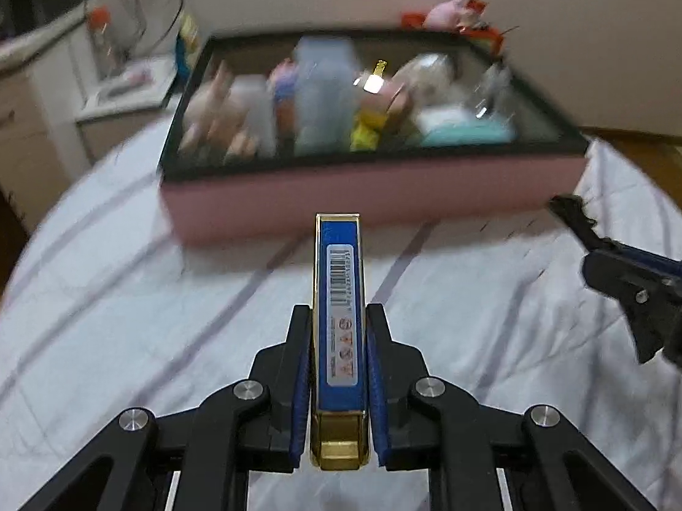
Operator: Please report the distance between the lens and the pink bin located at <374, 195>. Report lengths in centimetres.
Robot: The pink bin located at <374, 195> sits about 21.3 cm away.
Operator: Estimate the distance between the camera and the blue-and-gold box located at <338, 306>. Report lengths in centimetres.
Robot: It's 10.8 cm away.
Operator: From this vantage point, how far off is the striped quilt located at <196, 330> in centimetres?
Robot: 17.4 cm or so.
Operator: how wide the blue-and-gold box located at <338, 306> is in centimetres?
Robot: 1.4 cm or so.
